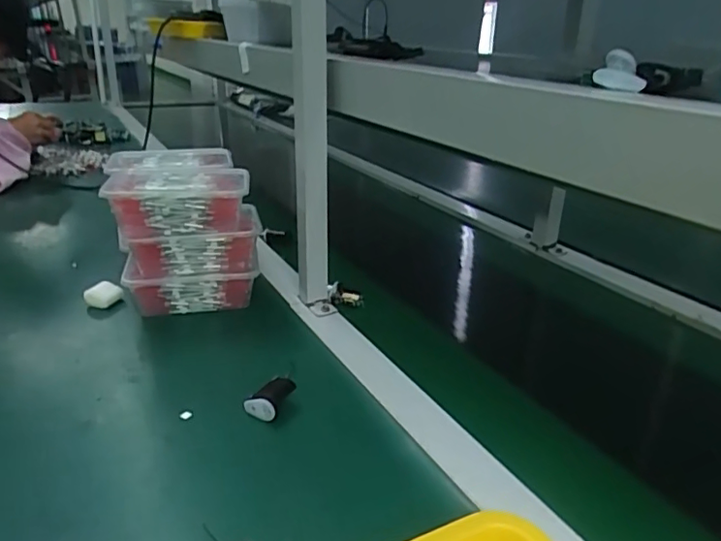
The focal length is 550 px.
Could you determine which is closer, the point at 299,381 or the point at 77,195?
the point at 299,381

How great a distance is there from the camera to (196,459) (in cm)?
48.4

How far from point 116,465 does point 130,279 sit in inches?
10.51

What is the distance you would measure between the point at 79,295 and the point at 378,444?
46.3cm

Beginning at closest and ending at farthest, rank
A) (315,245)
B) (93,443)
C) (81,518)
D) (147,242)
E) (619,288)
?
(81,518) < (93,443) < (147,242) < (315,245) < (619,288)

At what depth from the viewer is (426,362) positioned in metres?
0.776

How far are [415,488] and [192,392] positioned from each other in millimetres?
246

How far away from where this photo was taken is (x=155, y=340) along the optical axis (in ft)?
2.122

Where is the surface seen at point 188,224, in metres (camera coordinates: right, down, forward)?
(-0.200, -0.054, 0.642)

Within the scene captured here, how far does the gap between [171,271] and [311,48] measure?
31.7cm

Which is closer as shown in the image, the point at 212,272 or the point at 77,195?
the point at 212,272

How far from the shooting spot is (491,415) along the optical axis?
72.0cm

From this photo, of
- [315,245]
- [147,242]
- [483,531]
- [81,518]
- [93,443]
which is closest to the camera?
[483,531]

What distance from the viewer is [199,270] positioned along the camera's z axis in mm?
684

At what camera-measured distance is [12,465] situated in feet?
1.556

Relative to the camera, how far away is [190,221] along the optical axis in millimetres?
641

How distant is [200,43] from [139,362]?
2.233ft

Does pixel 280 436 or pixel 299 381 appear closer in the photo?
pixel 280 436

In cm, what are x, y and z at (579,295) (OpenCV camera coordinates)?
(33.9, 3.8, 85.2)

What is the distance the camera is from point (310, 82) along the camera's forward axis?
65.6 cm

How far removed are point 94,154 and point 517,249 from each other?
3.302 ft

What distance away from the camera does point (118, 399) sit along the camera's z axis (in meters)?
0.548

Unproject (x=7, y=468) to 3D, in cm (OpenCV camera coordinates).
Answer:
(-30.2, 16.9, 47.2)
